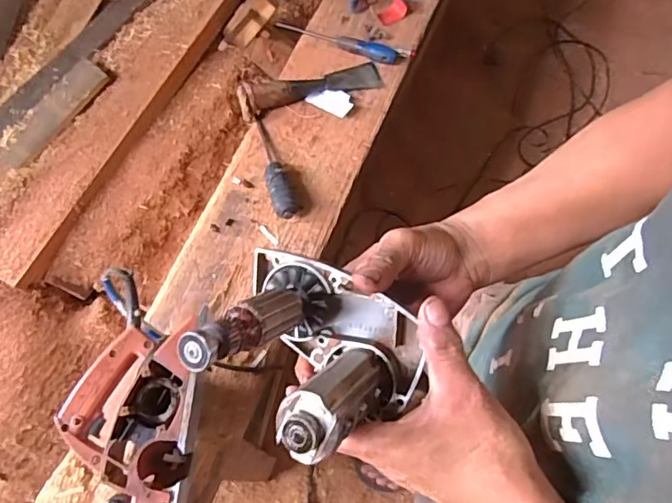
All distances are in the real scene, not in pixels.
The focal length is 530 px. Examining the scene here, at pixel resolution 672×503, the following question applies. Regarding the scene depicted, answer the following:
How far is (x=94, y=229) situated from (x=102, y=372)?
0.40 meters

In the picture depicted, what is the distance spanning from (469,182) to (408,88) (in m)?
0.35

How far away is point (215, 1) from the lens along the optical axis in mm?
1105

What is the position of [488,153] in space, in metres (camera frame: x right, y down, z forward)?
(0.480, -0.309, 1.680)

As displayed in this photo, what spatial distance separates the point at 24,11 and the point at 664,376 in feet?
4.39

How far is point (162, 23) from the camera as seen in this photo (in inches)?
43.34

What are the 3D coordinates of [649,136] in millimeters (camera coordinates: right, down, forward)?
(233, -86, 399)

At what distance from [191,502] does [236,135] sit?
2.272 feet

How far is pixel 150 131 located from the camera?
3.337 ft

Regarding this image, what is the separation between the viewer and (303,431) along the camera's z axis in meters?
0.29

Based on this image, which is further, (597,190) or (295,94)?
(295,94)

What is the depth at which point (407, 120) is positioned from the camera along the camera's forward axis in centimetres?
168.6

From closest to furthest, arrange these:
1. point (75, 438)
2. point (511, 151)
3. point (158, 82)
point (75, 438)
point (158, 82)
point (511, 151)

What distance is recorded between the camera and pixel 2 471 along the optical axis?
1.05m

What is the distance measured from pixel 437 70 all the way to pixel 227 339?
1560 mm

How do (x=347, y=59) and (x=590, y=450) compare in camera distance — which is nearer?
(x=590, y=450)

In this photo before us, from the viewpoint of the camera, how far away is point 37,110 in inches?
41.88

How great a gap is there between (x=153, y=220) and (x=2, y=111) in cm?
42.9

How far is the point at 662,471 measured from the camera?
254mm

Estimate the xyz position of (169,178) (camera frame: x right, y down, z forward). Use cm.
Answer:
(-31.3, -13.8, 99.3)

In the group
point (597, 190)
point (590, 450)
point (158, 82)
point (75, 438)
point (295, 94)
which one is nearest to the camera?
point (590, 450)

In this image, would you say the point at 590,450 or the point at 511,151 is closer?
the point at 590,450

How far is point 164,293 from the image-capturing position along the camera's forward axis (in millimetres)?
783
